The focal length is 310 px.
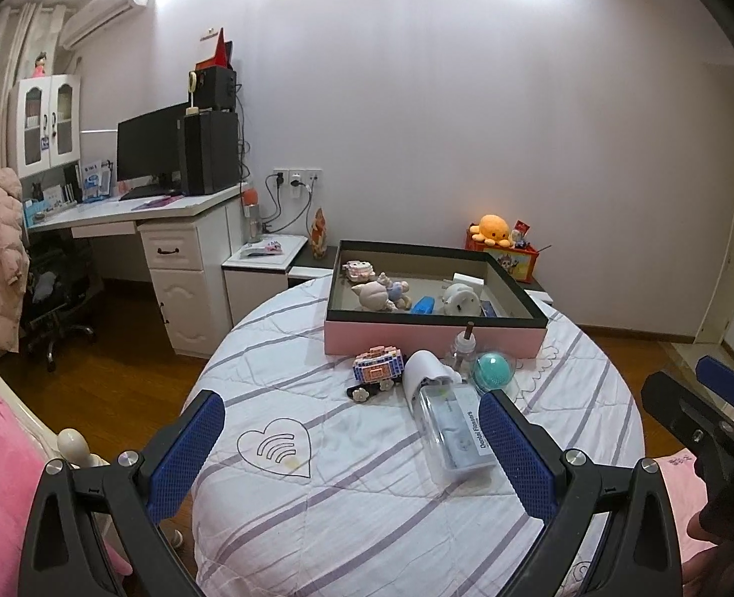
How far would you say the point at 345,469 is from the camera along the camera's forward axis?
0.22 meters

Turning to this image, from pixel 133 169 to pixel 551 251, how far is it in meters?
2.33

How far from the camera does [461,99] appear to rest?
116.0cm

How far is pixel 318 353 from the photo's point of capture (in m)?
0.35

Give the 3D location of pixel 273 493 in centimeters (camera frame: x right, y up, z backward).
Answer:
(-7.0, -15.0, -19.5)

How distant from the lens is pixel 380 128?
126.1 centimetres

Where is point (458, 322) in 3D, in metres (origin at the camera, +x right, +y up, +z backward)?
(0.104, -0.027, -0.339)

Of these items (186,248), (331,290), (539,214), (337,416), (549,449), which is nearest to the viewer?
(549,449)

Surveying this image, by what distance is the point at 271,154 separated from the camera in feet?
4.38

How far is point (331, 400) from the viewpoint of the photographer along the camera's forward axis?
290mm

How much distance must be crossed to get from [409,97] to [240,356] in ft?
4.41

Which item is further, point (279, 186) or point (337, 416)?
point (279, 186)

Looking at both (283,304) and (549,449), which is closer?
(549,449)

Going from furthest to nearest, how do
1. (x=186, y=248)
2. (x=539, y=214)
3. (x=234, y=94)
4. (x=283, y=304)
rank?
1. (x=539, y=214)
2. (x=234, y=94)
3. (x=186, y=248)
4. (x=283, y=304)

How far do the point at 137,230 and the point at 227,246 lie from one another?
1.373ft

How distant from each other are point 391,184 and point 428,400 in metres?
1.29

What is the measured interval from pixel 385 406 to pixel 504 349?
0.18 metres

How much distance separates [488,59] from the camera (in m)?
1.04

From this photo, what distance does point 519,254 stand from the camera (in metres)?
1.28

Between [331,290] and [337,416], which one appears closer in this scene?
[337,416]

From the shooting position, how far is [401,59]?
3.561 feet

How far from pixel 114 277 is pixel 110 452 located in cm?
157.7

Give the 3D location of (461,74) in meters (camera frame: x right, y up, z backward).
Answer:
(0.455, 1.032, -1.096)
